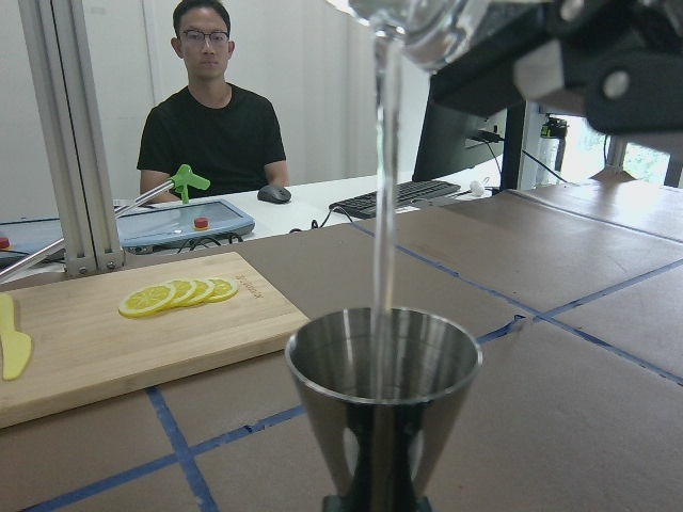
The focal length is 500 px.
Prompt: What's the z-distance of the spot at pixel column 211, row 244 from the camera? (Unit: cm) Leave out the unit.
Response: 102.8

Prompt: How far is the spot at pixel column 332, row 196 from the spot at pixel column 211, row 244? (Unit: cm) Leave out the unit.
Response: 48.9

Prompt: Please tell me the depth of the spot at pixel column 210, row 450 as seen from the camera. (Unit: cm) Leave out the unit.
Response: 35.2

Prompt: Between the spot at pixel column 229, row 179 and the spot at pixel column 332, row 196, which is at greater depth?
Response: spot at pixel column 229, row 179

